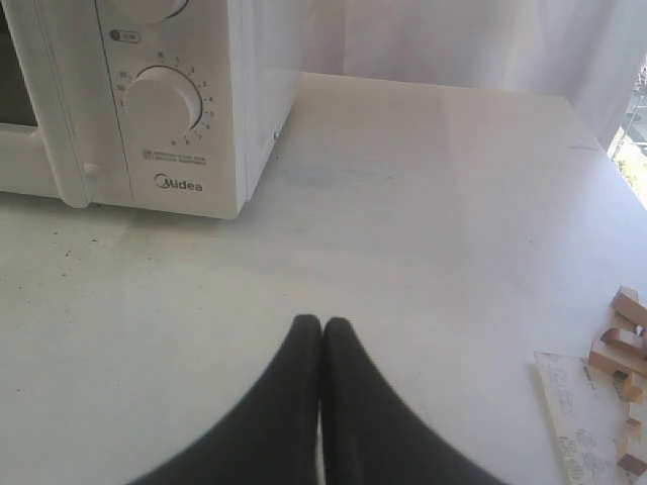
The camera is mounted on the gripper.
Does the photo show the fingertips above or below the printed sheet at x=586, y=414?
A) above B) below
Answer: A
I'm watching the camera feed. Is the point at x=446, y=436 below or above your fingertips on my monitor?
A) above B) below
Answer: B
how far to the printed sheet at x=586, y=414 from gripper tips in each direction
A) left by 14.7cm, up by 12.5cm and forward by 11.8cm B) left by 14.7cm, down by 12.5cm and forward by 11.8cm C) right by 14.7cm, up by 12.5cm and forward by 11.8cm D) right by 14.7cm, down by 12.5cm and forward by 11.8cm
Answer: D
